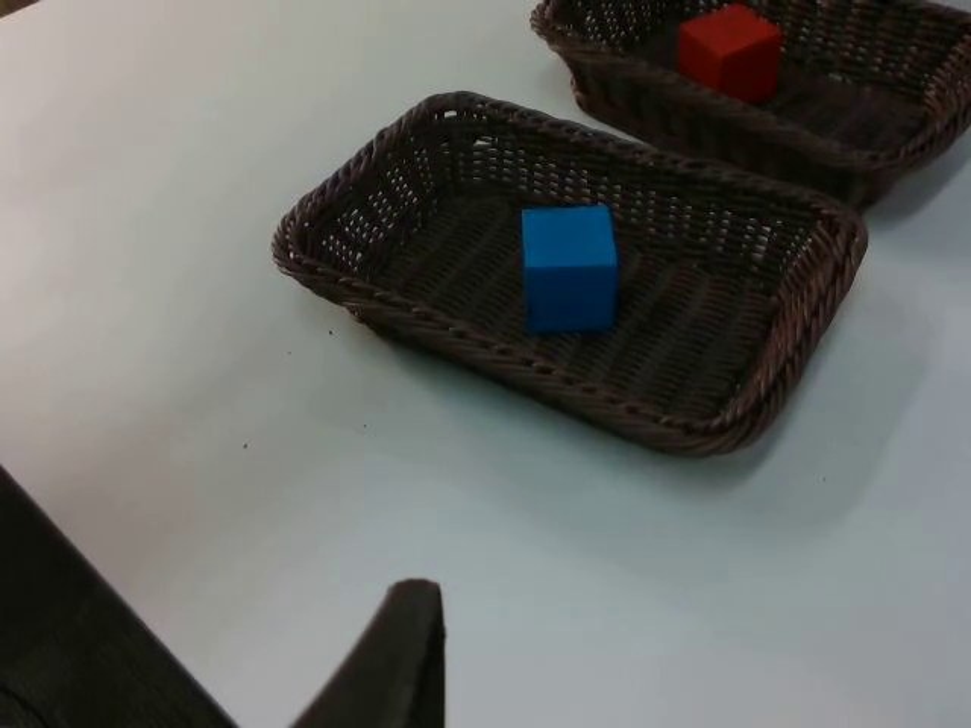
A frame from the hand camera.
Prompt: As the camera sees it, on which side, left or right, is the small blue cube at pixel (571, 281) free to be touched without a sideways swipe also catching the red cube at pixel (730, 49)?
1. left
2. right
Response: 1.

Prompt: If this photo were rotated 90 degrees counterclockwise, would the red cube at pixel (730, 49) end up above or below the small blue cube at pixel (571, 281)?
1. below
2. above
Response: 2.

Prompt: If you crop this photo a little at a time from the bottom edge, which of the small blue cube at pixel (571, 281) or the red cube at pixel (730, 49) gets cut off first?
1. the small blue cube
2. the red cube
Response: 1.

